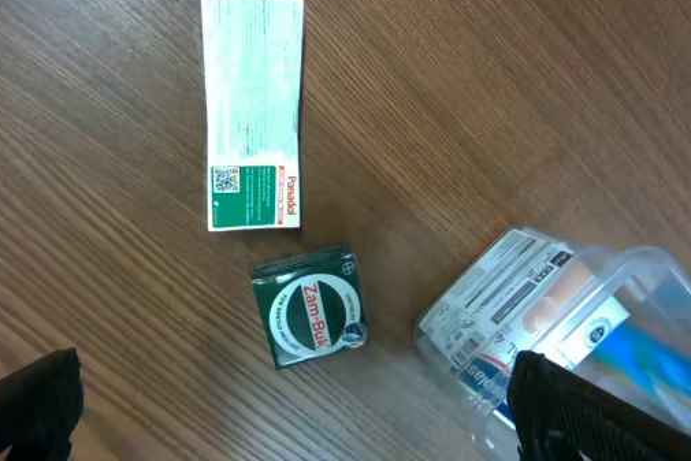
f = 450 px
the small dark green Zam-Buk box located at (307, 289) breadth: 2.4 inches.
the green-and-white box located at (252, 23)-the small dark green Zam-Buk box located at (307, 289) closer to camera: The green-and-white box.
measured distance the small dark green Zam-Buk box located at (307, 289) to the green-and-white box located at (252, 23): 5.7 inches.
